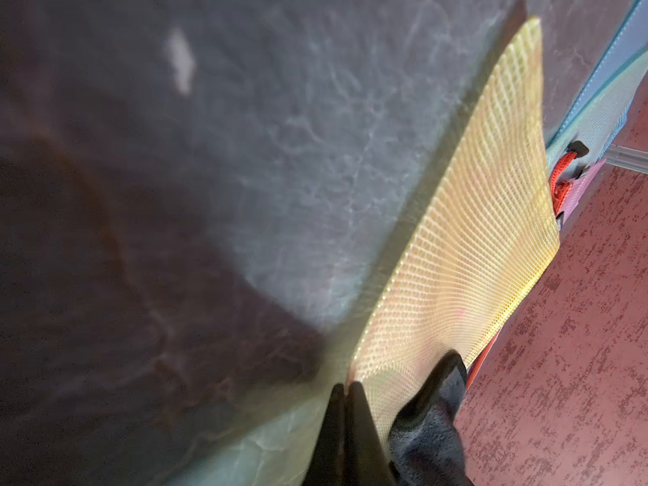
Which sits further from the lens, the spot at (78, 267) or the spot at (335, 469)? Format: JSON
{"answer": "spot at (335, 469)"}
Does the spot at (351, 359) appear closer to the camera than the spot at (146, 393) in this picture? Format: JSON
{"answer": false}
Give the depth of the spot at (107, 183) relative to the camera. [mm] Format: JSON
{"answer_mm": 34}
